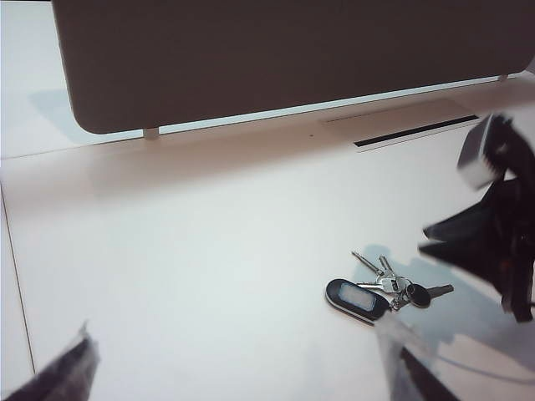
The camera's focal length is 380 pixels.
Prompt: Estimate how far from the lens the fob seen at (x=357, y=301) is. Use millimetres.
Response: 390

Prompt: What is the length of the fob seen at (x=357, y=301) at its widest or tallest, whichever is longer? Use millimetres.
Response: 61

